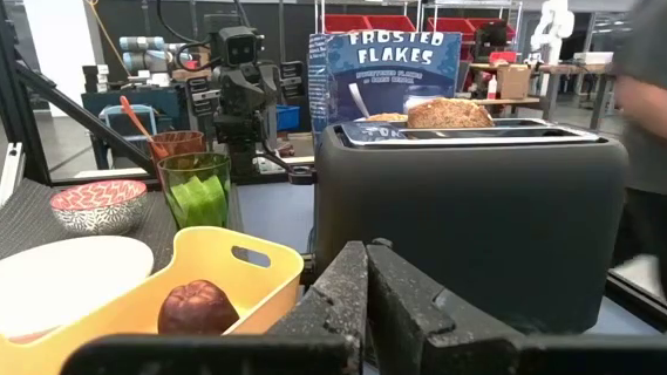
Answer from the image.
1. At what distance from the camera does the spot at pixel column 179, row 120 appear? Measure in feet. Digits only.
8.8
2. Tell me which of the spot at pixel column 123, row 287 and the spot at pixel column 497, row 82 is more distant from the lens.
spot at pixel column 497, row 82
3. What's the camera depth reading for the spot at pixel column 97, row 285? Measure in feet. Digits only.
1.3
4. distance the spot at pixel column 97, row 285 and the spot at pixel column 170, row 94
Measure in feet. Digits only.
8.2
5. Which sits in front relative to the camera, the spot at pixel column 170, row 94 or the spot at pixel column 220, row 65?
spot at pixel column 220, row 65
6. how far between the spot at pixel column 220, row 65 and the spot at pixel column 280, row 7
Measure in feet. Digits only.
13.8
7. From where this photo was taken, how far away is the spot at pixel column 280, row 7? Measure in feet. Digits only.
14.2
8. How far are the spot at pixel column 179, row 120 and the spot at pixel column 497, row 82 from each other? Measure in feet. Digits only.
8.8
